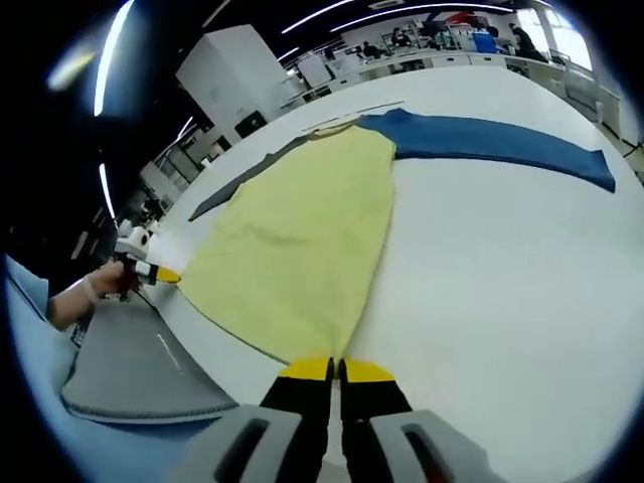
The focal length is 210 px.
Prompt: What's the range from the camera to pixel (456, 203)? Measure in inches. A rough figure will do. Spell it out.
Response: Six inches

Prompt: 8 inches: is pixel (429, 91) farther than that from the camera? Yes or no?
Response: Yes

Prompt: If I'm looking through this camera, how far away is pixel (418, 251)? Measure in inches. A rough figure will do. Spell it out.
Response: Six inches

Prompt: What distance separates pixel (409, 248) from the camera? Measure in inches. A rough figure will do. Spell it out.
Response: Six inches

